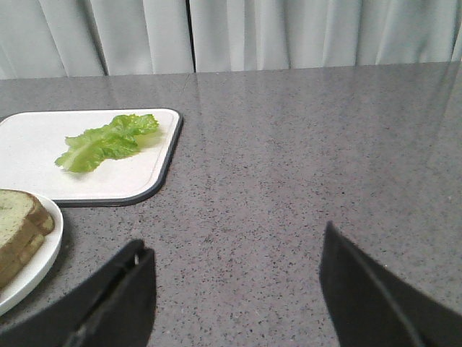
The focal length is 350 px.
left or right of the gripper, the bread at <26, 222>? left
The lettuce at <112, 141> sideways from the fingers: how far? [centimetres] Round it. left by 17
Please say if the plate at <34, 271> is on the left or right of the tool. left
Gripper vs the plate at <34, 271> in the camera picture: move up or move down to point straight at it? down
Moving forward 20 cm along where it's aimed, does the hand stay short of the lettuce at <112, 141>? Reply YES or NO. YES.
